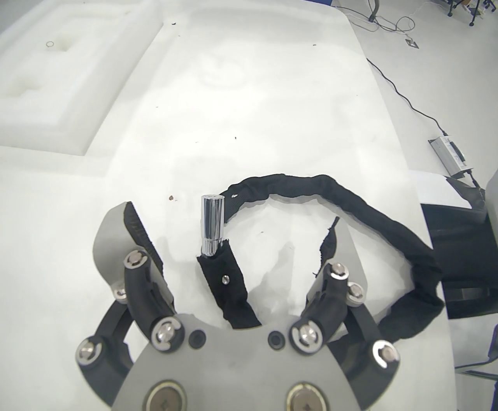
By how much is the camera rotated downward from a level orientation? 66 deg
